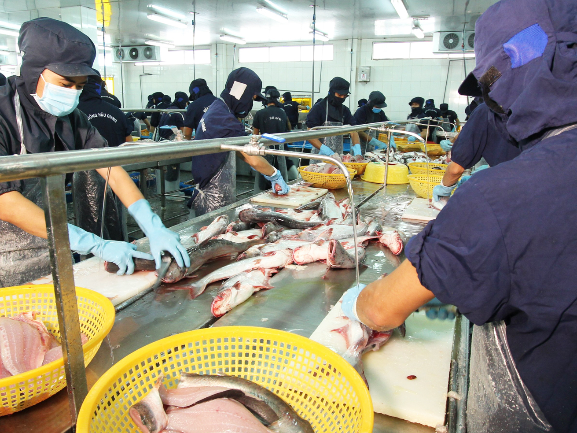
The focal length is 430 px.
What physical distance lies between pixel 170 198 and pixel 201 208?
16.5ft

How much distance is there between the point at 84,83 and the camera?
259 centimetres

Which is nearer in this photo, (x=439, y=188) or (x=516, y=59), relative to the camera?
(x=516, y=59)

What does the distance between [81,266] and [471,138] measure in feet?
10.3

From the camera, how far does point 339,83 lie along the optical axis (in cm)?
799

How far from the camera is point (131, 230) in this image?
7.33 m

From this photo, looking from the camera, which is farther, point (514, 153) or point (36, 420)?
point (514, 153)

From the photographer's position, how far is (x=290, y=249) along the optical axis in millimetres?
2816

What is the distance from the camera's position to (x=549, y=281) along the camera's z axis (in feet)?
3.71

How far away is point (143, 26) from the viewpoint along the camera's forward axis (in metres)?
15.6

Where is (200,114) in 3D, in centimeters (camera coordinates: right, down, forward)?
(-143, -165, 695)

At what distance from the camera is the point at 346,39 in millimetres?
17554

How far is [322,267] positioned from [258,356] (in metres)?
1.33

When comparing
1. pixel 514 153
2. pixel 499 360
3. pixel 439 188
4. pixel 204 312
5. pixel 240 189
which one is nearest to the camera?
pixel 499 360

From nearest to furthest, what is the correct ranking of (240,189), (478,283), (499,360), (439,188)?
1. (478,283)
2. (499,360)
3. (439,188)
4. (240,189)

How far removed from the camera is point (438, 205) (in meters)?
4.13

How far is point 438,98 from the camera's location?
1696 cm

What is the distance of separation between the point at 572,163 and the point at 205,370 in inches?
48.8

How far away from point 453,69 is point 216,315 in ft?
55.3

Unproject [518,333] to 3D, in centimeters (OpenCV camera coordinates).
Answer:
(67, 34, 127)

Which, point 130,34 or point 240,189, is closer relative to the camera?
point 240,189

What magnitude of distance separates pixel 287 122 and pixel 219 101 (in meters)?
3.26

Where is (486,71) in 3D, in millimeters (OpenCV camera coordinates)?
(626, -459, 1397)
